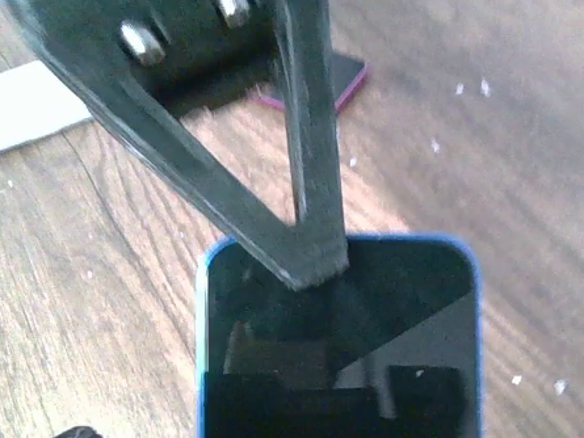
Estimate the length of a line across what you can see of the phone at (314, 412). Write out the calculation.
True size ≈ 7.0 cm
Edge pixels: (198, 412), (480, 412)
Size in pixels = 480 − 198 = 282 px
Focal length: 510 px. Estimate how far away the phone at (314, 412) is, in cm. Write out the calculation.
Distance from the camera = focal length × true size / size in pixels = 510 × 7.0 / 282 = 12.7 cm
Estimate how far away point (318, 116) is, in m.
0.12
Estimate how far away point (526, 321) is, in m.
0.29
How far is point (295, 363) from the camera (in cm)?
12.6
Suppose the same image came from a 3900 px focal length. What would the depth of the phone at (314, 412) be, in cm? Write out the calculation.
Distance from the camera = focal length × true size / size in pixels = 3900 × 7.0 / 282 = 96.8 cm
